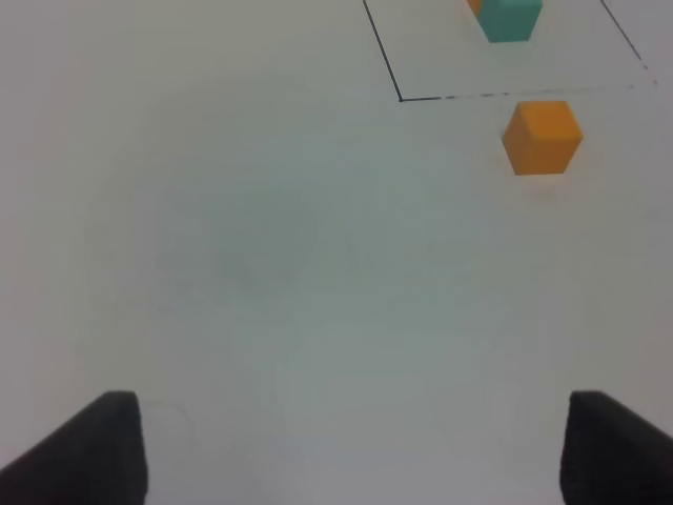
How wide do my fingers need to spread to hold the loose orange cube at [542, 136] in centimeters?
5.9
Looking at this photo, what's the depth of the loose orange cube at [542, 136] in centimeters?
46.6
